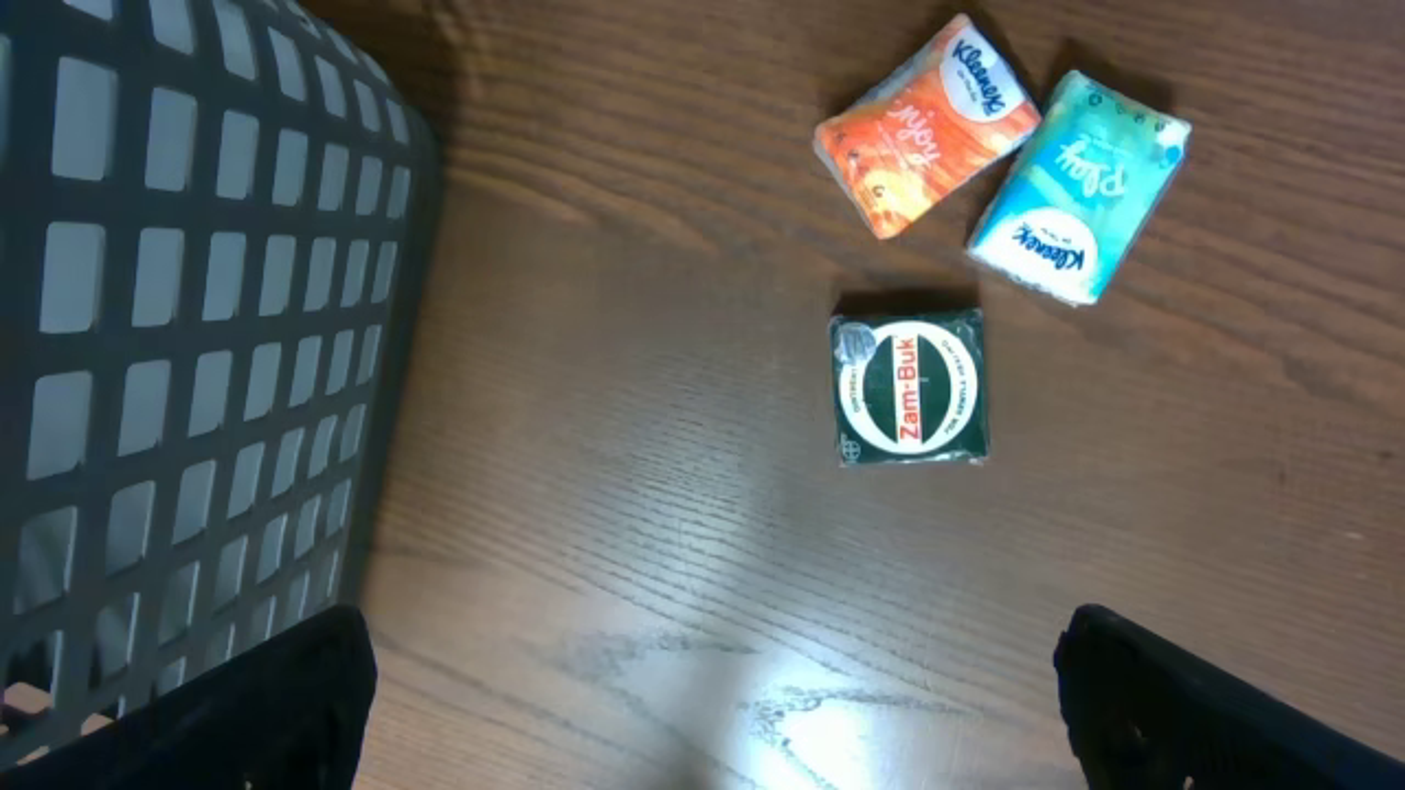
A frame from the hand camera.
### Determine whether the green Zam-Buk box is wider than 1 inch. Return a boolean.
true

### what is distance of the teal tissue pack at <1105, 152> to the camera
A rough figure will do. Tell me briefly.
10 inches from the camera.

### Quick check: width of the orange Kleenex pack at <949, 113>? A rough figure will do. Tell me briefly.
2 inches, roughly.

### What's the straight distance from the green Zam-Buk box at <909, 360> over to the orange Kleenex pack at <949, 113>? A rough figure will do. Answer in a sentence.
I get 4 inches.

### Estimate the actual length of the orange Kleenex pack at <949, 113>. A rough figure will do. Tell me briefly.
Looks like 3 inches.

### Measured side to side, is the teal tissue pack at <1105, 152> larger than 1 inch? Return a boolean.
true

